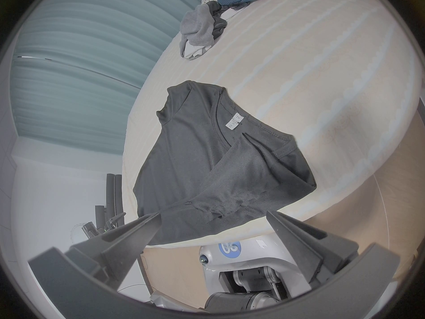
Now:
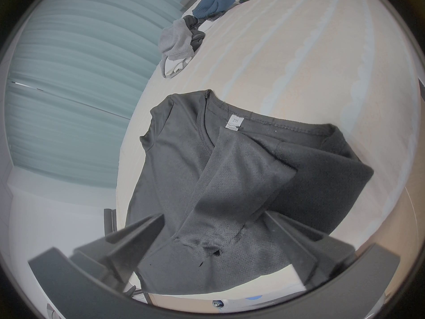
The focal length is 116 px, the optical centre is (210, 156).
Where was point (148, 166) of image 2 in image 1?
[164, 138]
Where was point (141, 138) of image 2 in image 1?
[157, 112]
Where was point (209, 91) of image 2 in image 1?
[223, 88]
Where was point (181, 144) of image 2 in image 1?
[196, 125]
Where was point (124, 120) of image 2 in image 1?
[133, 89]
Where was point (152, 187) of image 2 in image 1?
[166, 155]
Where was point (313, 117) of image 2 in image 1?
[285, 128]
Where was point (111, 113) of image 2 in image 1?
[121, 81]
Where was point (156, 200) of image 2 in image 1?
[170, 165]
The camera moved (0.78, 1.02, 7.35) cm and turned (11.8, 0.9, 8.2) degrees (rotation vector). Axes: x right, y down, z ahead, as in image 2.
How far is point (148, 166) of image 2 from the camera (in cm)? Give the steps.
In image 1: (164, 138)
Lens distortion: too large to triangulate
Depth ~ 29.5 cm
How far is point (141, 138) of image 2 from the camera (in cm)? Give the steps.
In image 1: (157, 112)
Lens distortion: too large to triangulate
Depth ~ 34.9 cm
